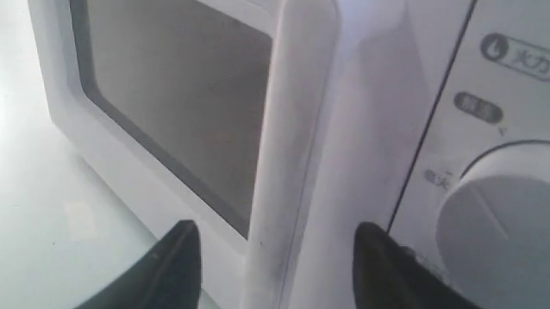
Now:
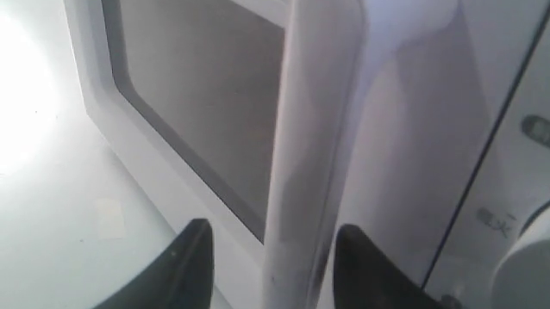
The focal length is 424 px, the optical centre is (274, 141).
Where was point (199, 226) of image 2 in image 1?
on the gripper
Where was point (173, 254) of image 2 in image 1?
on the gripper
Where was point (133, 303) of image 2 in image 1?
on the gripper
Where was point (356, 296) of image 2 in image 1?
on the gripper
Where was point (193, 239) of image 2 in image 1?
on the gripper
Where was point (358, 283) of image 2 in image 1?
on the gripper
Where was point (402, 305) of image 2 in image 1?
on the gripper
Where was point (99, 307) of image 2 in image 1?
on the gripper
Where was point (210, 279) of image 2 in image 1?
on the gripper
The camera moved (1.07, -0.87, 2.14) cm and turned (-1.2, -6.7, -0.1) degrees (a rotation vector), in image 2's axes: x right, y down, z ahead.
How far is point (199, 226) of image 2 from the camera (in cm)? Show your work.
Same point in image 1: it moves with the camera, so can't triangulate
Estimated depth: about 10.9 cm
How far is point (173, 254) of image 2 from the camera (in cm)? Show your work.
Same point in image 1: it moves with the camera, so can't triangulate
Estimated depth: about 9.4 cm
